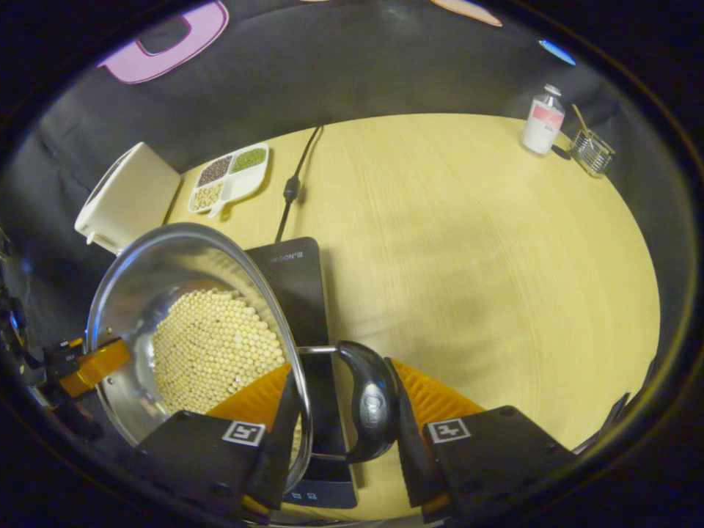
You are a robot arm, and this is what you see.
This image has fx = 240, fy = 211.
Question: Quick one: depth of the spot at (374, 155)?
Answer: Maybe 13.0 inches.

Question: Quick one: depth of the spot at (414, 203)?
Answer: Maybe 11.1 inches.

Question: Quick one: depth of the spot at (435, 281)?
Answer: Maybe 9.3 inches.

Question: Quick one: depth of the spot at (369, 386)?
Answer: Maybe 4.0 inches.

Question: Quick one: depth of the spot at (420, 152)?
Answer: Maybe 12.7 inches.

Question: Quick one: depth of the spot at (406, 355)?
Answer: Maybe 8.2 inches.

